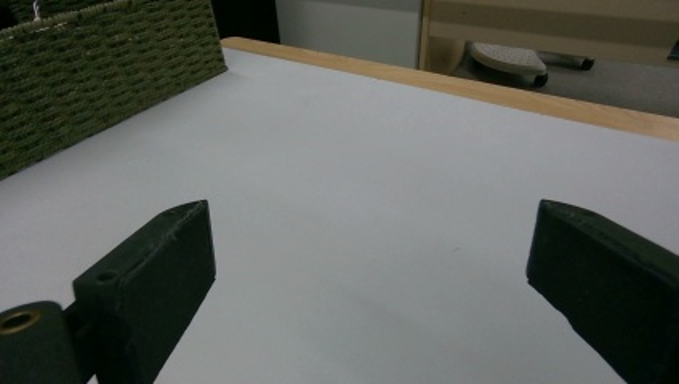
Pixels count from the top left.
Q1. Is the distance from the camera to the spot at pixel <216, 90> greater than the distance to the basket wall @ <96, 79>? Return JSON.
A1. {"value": true}

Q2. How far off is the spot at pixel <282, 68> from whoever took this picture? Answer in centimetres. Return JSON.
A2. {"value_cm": 51.3}

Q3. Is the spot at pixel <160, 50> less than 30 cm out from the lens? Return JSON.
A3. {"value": false}

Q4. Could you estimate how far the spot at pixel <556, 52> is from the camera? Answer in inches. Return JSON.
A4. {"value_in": 47.9}

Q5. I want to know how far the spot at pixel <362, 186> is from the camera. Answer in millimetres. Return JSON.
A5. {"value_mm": 301}

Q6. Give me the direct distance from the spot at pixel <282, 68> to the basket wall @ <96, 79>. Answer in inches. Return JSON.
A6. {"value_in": 9.2}

